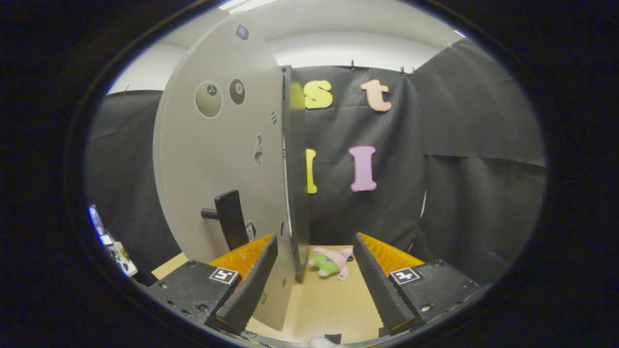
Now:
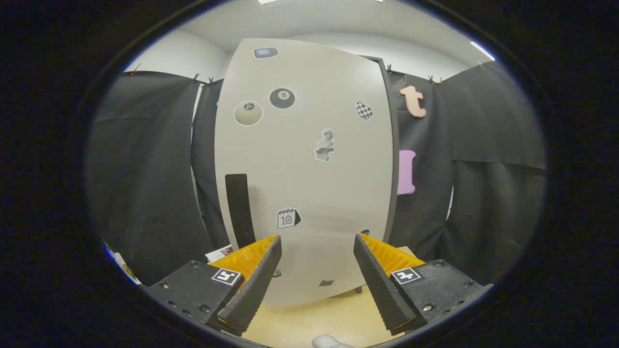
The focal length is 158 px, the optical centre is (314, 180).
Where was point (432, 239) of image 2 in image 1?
[405, 239]
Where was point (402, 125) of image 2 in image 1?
[362, 121]
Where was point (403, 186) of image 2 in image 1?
[361, 182]
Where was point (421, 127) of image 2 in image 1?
[385, 122]
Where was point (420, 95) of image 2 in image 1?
[384, 89]
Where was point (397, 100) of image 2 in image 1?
[357, 95]
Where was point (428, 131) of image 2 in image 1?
[393, 125]
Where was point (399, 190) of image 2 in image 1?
[357, 187]
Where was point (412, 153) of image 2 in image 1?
[371, 149]
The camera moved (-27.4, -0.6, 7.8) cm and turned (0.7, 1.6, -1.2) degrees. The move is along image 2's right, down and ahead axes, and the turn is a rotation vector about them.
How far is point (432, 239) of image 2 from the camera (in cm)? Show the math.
Match in image 1: (405, 239)
Lens distortion: too large to triangulate
Depth ≈ 90.4 cm
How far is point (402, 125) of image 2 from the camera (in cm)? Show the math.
Match in image 1: (362, 121)
Lens distortion: too large to triangulate
Depth ≈ 82.6 cm
